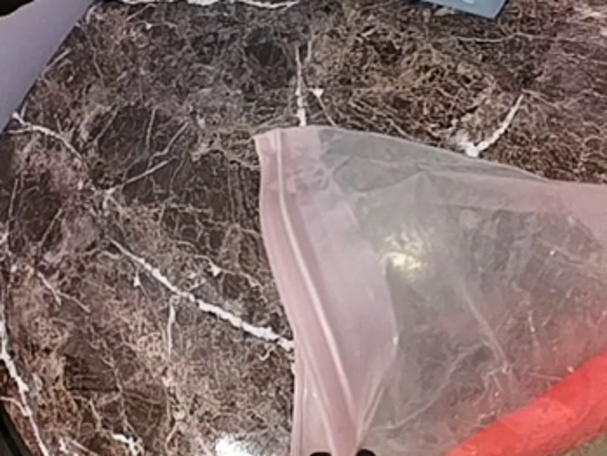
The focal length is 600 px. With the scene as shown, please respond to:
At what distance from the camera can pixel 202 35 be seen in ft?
1.58

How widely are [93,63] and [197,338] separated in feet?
1.04

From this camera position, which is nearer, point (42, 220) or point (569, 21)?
point (569, 21)

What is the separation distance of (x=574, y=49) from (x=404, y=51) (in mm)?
113

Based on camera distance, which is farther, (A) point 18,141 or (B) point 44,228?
(A) point 18,141

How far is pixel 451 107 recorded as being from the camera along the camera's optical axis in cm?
35.0

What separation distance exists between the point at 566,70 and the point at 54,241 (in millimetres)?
420

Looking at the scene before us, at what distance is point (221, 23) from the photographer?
47.7cm

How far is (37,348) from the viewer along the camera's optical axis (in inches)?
17.92

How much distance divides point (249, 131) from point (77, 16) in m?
0.35

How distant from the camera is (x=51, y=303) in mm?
464

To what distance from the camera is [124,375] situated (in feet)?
1.32

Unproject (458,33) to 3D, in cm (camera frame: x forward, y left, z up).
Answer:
(36.5, -10.1, 12.6)

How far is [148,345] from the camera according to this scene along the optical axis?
0.40 meters

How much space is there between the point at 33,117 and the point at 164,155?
218 millimetres

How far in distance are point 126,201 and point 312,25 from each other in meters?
0.20

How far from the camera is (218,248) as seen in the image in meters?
0.40

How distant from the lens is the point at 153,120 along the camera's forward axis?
47.5 cm

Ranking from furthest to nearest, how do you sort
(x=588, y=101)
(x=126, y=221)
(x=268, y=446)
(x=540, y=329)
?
(x=126, y=221)
(x=268, y=446)
(x=588, y=101)
(x=540, y=329)

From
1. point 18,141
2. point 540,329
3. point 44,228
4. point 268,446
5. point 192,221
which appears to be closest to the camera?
point 540,329

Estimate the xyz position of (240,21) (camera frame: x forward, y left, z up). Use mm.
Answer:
(466, 53, 168)

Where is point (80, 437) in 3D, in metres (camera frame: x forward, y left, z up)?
(0.404, 0.165, -0.156)

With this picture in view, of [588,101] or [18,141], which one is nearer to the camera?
[588,101]
